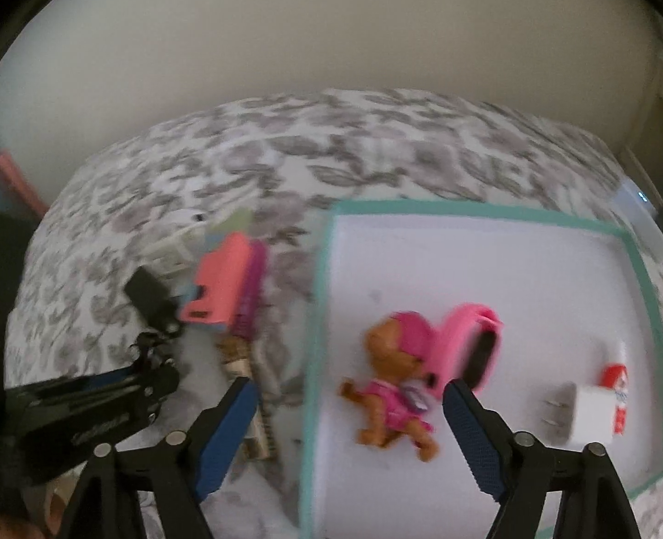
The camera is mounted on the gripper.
Q1. If I'm looking through this camera, how far away is pixel (255, 320), in millimeters?
A1. 195 millimeters from the camera.

Q2. Which of these two is further from the camera: pixel (461, 430), pixel (466, 88)?
A2. Farther: pixel (466, 88)

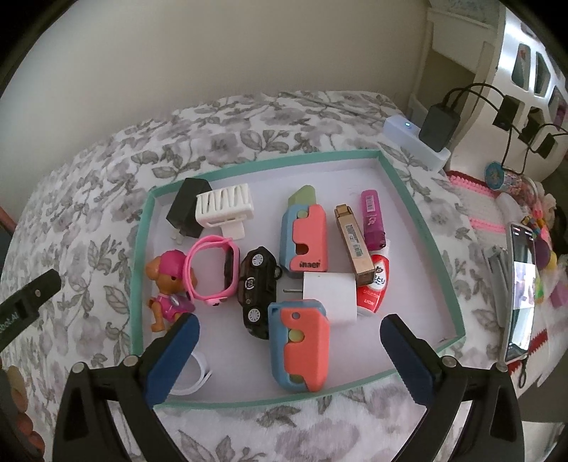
Q3. If I'm looking through this camera, how far away is pixel (414, 85), in millimeters?
A3. 355 millimeters from the camera.

Q4. Which of these two is further from the camera: pixel (390, 345), pixel (467, 202)?
A4. Farther: pixel (467, 202)

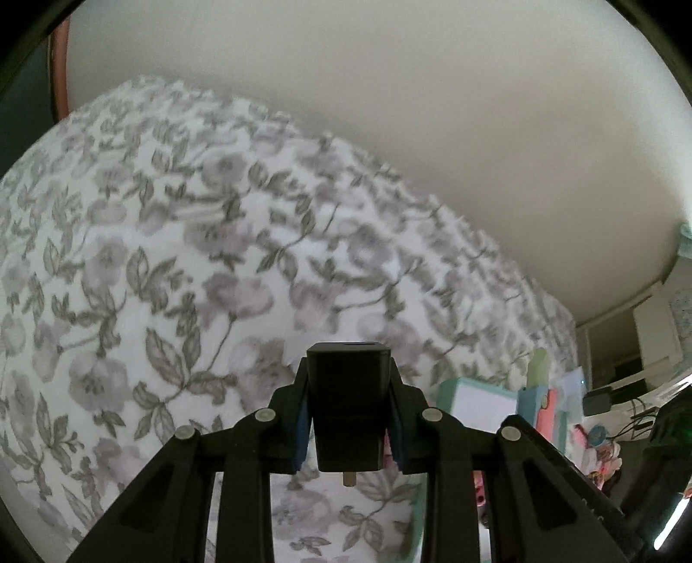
Q5. If I'm looking through this camera, how far away is pixel (235, 128), in millimeters?
A5. 324 millimeters from the camera.

Q6. Which of these two is further from the camera: pixel (465, 243), pixel (339, 501)?
A6. Farther: pixel (465, 243)

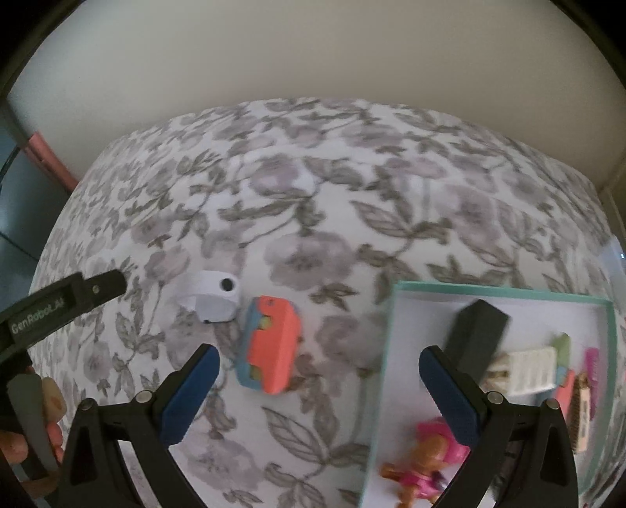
Q7. If I'm looking through this camera, how far away is pixel (151, 270), in millimeters?
A7. 221 millimeters from the camera.

Q8. Which of these two is further from the camera: pixel (327, 97), pixel (489, 342)?
A8. Farther: pixel (327, 97)

